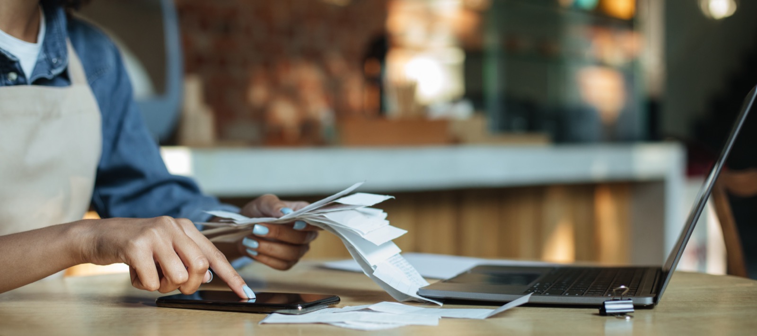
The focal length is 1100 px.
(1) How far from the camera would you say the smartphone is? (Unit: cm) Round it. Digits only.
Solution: 81
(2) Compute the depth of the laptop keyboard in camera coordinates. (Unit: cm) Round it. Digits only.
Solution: 89
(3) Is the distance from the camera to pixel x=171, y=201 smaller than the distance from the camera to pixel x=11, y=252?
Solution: no
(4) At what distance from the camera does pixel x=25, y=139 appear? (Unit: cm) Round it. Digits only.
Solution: 102
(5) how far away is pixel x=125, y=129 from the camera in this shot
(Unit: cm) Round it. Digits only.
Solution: 117
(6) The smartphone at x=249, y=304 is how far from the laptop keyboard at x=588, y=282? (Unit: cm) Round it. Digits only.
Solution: 28
